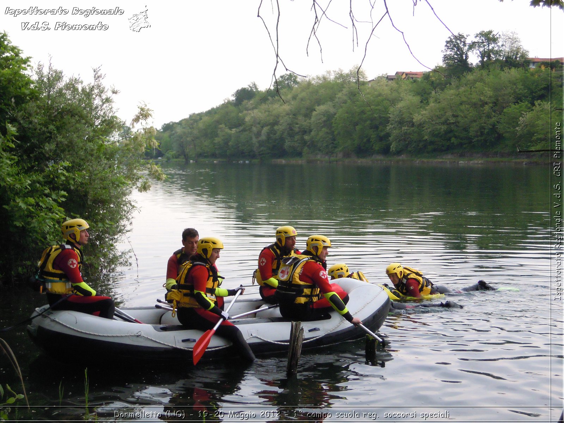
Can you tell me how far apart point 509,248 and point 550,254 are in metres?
1.18

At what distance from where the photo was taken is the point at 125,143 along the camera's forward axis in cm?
1262

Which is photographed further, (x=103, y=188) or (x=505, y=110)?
(x=505, y=110)

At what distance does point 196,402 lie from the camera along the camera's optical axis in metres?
5.89

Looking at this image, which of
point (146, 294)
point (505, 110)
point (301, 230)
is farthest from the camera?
point (505, 110)

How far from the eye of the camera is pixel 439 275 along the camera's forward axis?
37.6 feet

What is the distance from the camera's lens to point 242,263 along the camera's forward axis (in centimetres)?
1276

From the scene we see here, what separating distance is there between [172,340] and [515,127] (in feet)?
184

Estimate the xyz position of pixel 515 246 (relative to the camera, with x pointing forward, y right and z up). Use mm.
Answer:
(14211, 6163, -915)

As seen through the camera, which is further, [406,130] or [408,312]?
[406,130]

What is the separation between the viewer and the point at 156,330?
22.7 feet

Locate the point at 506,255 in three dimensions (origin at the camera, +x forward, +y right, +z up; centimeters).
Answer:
(1325, 550, -107)

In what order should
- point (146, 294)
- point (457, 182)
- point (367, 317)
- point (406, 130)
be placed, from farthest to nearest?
1. point (406, 130)
2. point (457, 182)
3. point (146, 294)
4. point (367, 317)

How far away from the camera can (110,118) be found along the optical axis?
1204 centimetres

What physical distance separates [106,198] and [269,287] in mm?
4558

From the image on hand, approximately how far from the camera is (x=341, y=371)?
6.81 meters

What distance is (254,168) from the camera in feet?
232

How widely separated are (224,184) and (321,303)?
109 feet

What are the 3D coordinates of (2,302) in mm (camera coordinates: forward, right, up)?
(9484, -4907, -1602)

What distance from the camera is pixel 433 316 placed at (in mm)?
8766

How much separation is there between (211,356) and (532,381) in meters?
3.87

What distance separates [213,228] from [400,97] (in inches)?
2506

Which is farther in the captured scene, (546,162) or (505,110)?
(505,110)
